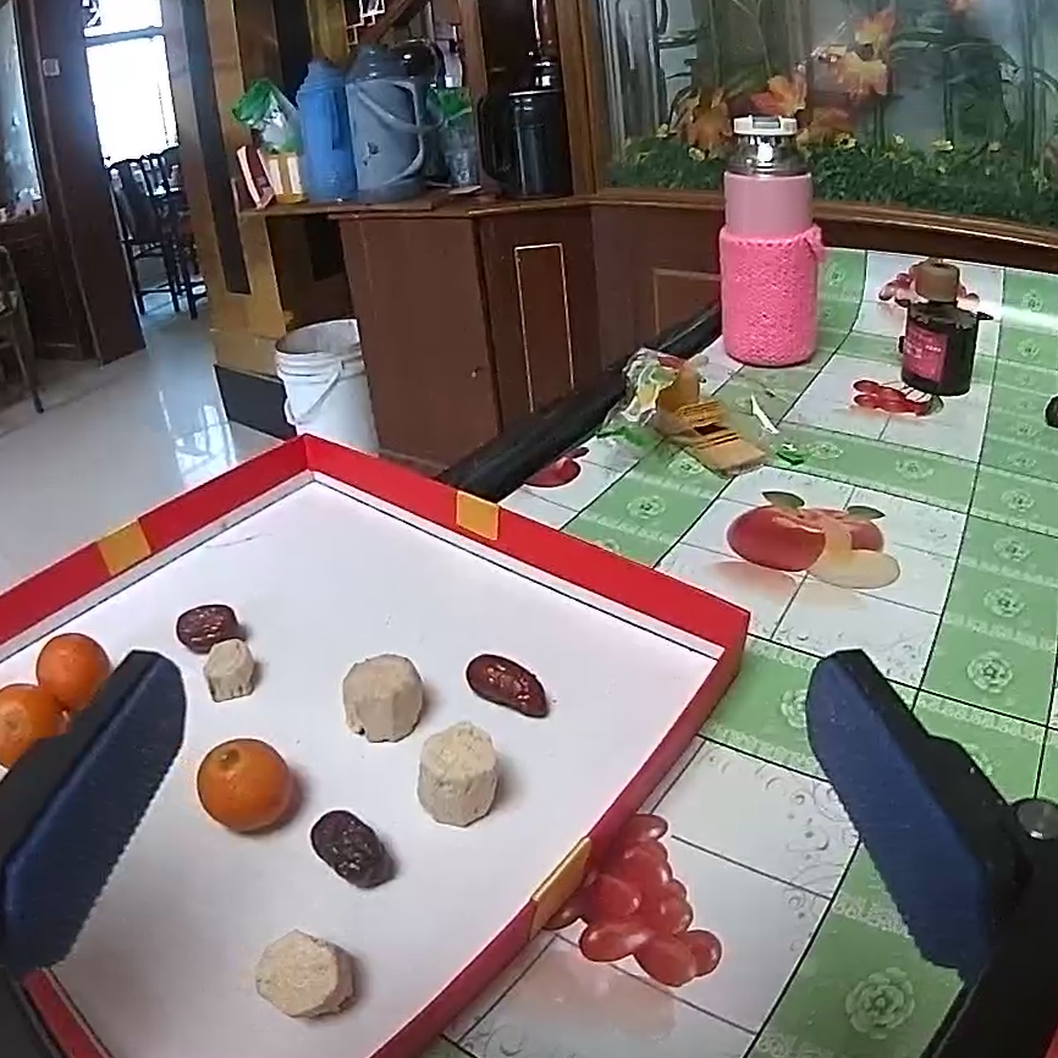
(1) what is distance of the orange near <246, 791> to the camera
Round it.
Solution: ~8 inches.
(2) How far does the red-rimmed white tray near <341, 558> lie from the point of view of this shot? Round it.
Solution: ~14 inches.
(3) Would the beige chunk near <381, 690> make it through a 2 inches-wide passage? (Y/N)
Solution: Y.
